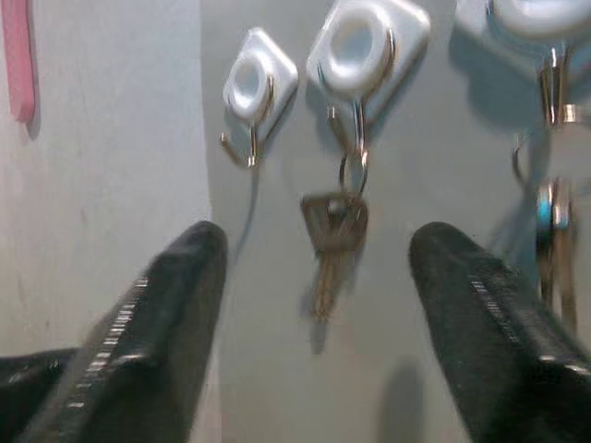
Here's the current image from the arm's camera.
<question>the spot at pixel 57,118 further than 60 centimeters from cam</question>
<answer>No</answer>
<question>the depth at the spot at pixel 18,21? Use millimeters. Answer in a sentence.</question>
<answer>From the viewpoint of this photo, the spot at pixel 18,21 is 429 millimeters away.</answer>
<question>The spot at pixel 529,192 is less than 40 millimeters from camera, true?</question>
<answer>No</answer>
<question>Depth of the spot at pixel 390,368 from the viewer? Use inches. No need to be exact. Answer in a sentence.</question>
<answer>Measured from the camera, the spot at pixel 390,368 is 6 inches away.</answer>
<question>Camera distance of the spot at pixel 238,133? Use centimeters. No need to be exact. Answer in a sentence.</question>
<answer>Looking through the camera, the spot at pixel 238,133 is about 21 centimeters away.</answer>
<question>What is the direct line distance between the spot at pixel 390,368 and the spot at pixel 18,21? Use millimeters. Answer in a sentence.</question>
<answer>Going straight from the spot at pixel 390,368 to the spot at pixel 18,21 covers 535 millimeters.</answer>
